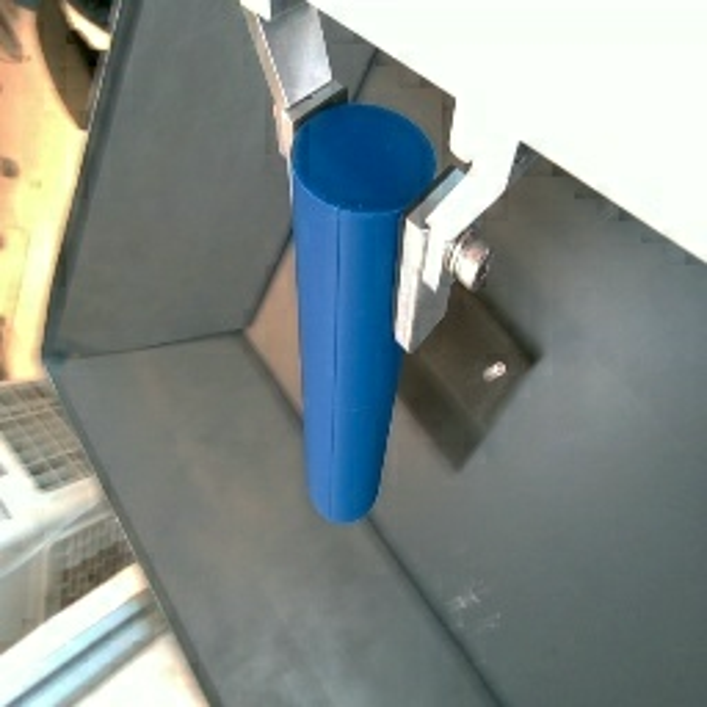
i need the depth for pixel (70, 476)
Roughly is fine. ~915mm
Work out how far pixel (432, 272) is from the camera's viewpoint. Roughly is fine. ~112mm
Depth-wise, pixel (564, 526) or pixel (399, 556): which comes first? pixel (564, 526)
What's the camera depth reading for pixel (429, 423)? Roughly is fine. ~406mm
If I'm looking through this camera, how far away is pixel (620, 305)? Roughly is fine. ~349mm
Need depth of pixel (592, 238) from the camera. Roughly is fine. ~355mm
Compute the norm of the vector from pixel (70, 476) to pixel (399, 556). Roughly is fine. ~786mm
